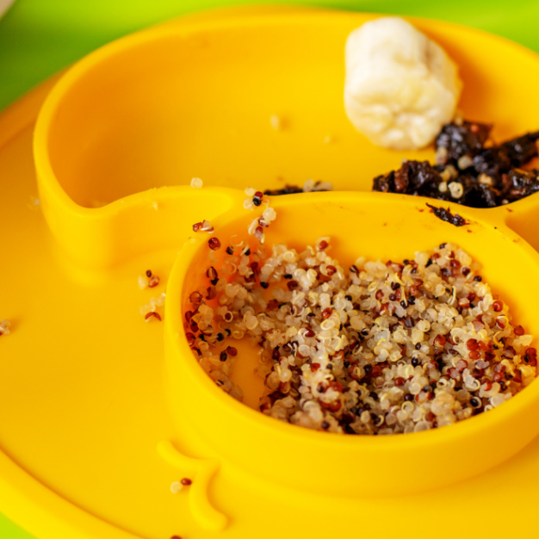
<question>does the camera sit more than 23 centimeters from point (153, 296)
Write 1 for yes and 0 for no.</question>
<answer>1</answer>
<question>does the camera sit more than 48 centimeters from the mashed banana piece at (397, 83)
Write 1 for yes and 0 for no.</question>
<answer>0</answer>
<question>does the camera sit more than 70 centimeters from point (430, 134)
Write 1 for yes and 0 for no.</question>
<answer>0</answer>
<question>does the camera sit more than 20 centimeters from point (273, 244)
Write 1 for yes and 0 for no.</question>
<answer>1</answer>
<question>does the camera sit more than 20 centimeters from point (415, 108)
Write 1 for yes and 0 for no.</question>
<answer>1</answer>
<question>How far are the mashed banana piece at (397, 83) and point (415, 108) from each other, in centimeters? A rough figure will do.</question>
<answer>Around 1 centimeter.</answer>
